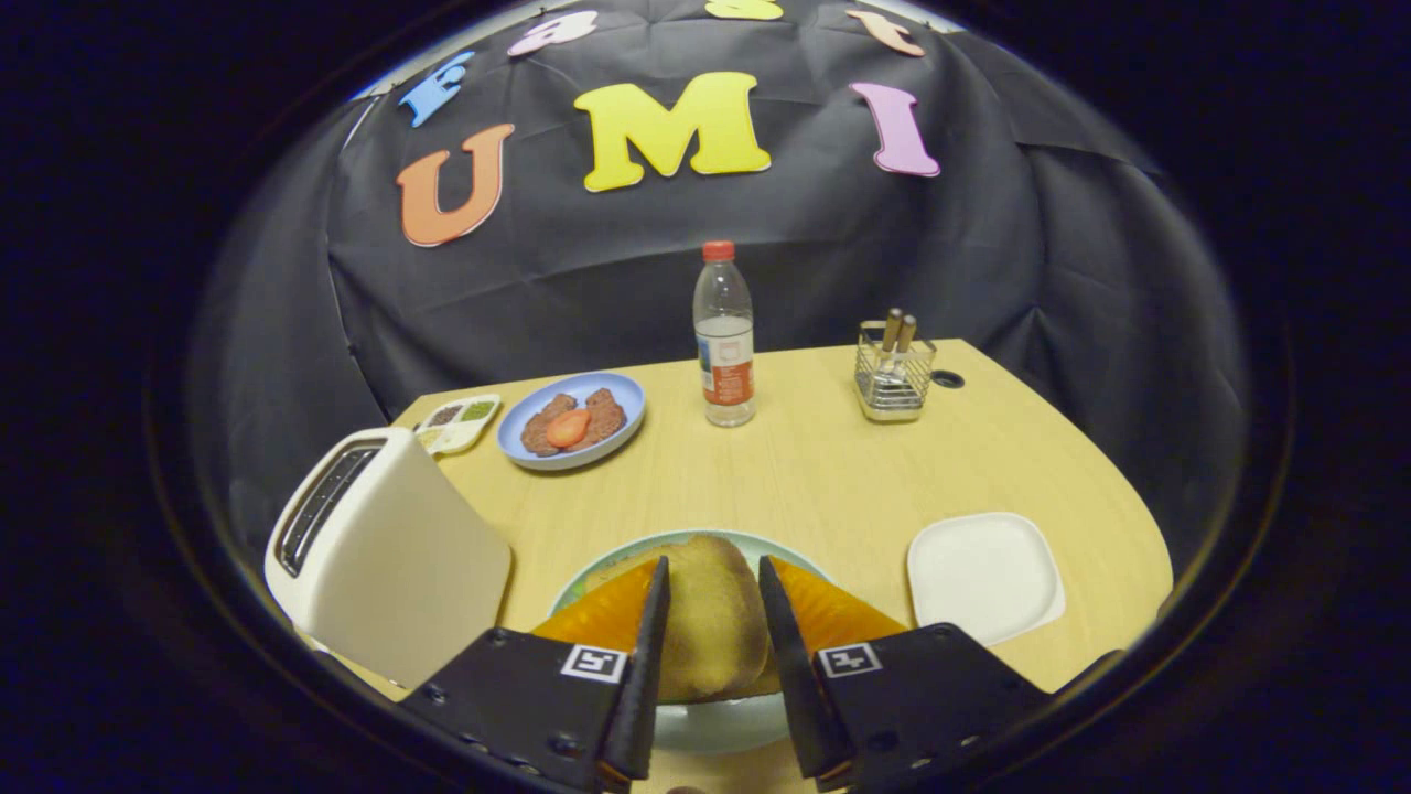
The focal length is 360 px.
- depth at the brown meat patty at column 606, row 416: 43.7 cm
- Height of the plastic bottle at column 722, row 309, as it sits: 22.8 cm
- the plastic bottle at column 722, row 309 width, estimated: 5.8 cm
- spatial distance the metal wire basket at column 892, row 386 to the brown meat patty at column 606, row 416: 35.5 cm
